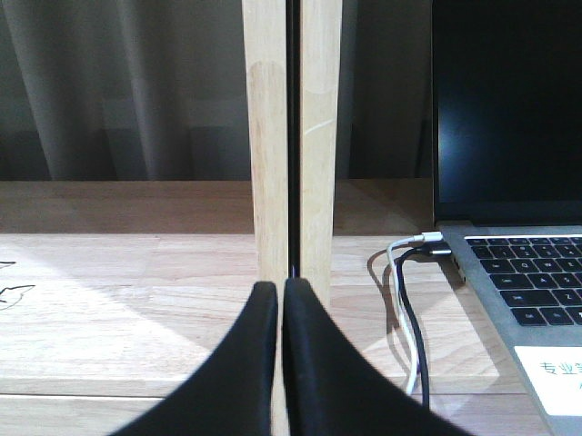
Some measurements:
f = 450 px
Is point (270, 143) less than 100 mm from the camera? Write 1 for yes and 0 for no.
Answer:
0
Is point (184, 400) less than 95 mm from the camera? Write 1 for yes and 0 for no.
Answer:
1
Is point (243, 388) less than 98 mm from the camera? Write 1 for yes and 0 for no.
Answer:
1
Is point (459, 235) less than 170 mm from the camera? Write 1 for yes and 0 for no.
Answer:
0
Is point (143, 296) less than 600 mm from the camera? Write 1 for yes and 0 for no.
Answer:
1
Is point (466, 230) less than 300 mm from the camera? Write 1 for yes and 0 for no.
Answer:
0
